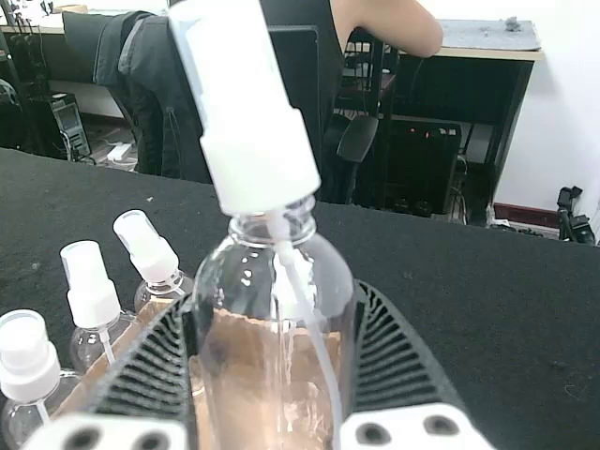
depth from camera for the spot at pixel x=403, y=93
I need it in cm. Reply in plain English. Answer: Along the camera's viewing axis, the spot at pixel x=403, y=93 is 161.4 cm out.
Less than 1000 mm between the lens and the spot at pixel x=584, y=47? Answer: no
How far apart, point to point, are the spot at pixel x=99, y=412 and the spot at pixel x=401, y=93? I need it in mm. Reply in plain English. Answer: The vector from the spot at pixel x=99, y=412 to the spot at pixel x=401, y=93 has a length of 1680 mm.
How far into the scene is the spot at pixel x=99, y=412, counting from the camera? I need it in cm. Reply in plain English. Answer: The z-distance from the camera to the spot at pixel x=99, y=412 is 8.0 cm.
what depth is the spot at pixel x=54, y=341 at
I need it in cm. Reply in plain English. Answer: The distance from the camera to the spot at pixel x=54, y=341 is 32.8 cm.
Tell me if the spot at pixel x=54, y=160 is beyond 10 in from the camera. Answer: yes
